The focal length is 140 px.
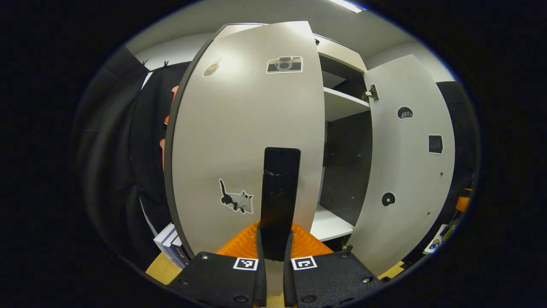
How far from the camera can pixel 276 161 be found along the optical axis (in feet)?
0.352

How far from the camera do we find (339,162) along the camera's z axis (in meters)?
0.261

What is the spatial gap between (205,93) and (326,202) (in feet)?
1.146

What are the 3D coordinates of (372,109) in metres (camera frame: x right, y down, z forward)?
(0.153, -0.081, 0.157)

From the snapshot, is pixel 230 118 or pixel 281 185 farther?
pixel 230 118

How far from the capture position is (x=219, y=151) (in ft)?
0.488

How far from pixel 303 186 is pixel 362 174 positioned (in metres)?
0.136

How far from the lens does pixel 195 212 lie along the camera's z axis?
157 mm

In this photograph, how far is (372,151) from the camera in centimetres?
16.8

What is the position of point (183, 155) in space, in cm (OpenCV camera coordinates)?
(-12.0, -0.1, 15.5)

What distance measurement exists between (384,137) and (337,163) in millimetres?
137

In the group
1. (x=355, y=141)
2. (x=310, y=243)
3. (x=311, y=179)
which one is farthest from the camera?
(x=355, y=141)

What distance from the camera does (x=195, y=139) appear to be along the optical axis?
152 millimetres

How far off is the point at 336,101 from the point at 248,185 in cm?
17.2

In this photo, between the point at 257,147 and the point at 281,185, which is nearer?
the point at 281,185

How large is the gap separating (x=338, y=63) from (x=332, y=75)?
0.042 m

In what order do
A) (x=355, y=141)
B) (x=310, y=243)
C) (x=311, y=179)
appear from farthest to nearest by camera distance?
(x=355, y=141) > (x=311, y=179) > (x=310, y=243)

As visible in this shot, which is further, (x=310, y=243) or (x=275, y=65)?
(x=275, y=65)

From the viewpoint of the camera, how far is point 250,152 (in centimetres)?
14.3

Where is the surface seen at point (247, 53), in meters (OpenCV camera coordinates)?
(-0.036, -0.167, 0.141)

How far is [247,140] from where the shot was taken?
14.4 centimetres

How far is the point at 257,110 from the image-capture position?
0.464 feet

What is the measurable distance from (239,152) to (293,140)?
6.0 centimetres
